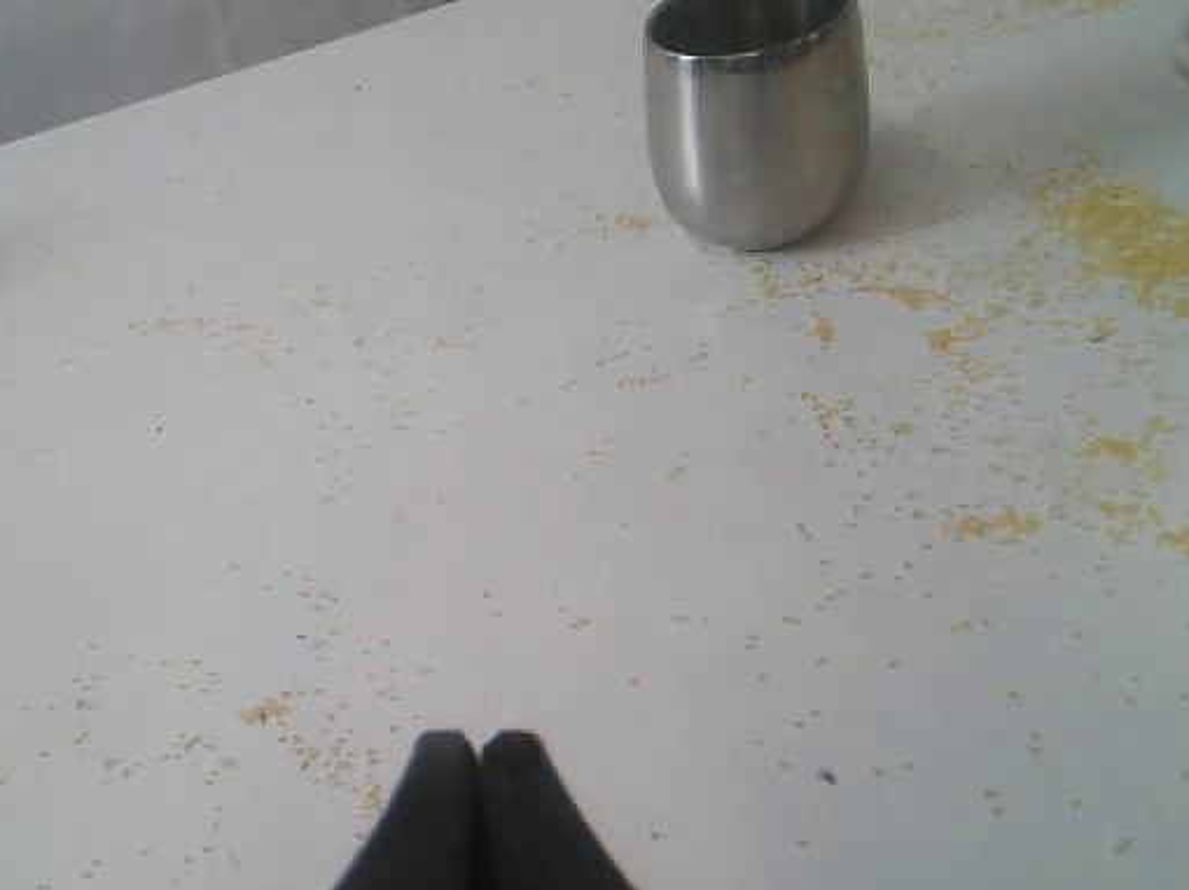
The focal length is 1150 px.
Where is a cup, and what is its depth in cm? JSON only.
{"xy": [758, 82], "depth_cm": 35.7}
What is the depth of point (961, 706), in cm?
25.9
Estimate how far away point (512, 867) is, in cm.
8.8
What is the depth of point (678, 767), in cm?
26.4
